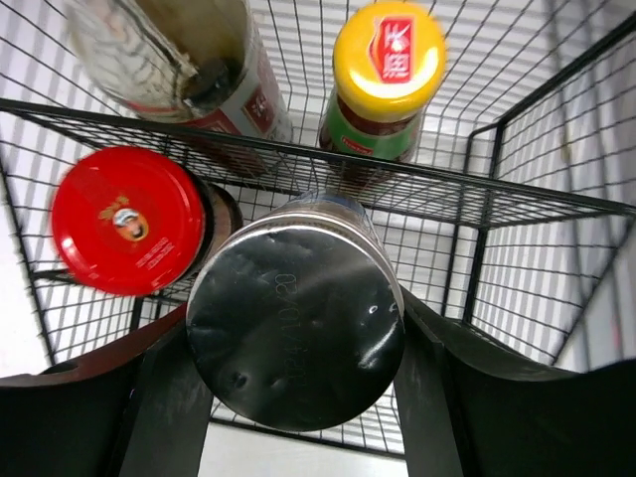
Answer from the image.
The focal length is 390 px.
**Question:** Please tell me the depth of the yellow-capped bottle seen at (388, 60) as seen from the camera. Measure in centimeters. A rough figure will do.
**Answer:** The camera is 11 cm from the yellow-capped bottle seen at (388, 60).

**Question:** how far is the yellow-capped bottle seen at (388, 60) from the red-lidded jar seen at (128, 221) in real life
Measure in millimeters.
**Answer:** Around 123 mm, point to point.

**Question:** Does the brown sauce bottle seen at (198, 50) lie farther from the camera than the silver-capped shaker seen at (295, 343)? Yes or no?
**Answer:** Yes

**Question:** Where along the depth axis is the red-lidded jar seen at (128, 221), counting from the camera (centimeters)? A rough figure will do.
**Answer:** The red-lidded jar seen at (128, 221) sits about 17 cm away.

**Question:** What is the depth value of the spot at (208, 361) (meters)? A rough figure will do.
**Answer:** The depth is 0.11 m.

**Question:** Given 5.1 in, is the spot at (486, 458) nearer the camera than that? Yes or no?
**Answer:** Yes

